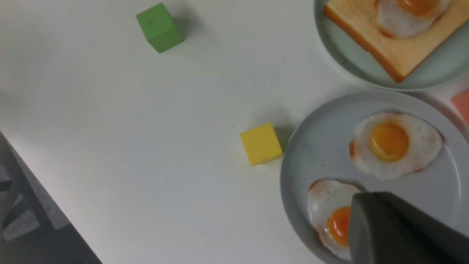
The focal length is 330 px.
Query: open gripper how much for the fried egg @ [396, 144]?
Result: 8.9 cm
